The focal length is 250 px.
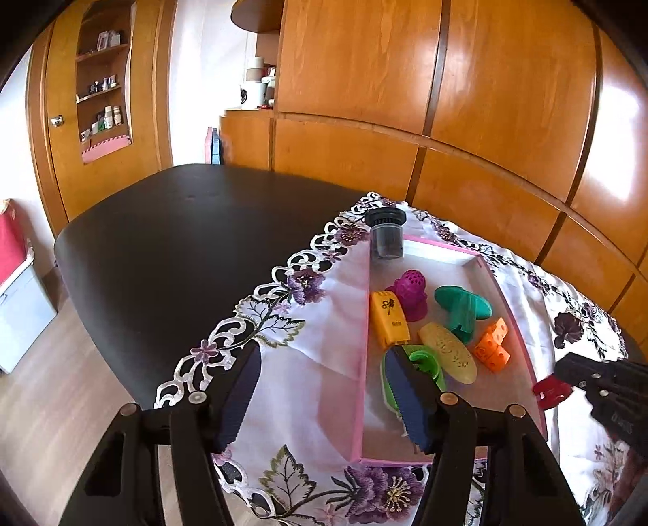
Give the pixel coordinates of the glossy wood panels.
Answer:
[506, 93]

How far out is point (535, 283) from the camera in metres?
0.362

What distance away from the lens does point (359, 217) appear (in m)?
0.438

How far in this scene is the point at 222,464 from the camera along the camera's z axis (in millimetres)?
141

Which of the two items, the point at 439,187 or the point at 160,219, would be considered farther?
the point at 439,187

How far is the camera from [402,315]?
0.741 feet

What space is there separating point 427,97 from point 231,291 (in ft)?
1.724

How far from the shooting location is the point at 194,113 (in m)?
1.143

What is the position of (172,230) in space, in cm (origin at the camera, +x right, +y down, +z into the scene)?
(-26.0, -9.2, 37.2)

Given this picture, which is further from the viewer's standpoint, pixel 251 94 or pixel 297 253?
pixel 251 94

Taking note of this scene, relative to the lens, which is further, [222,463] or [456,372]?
[456,372]

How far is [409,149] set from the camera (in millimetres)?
472

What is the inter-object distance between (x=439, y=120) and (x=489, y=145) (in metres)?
0.120

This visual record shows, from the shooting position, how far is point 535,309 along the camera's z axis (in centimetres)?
30.4

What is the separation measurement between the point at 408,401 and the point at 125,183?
6.293ft

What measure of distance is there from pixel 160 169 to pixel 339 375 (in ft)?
6.290

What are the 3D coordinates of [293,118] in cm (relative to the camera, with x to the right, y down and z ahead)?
(-7.2, -42.2, 53.5)

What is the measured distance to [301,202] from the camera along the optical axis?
0.474 meters
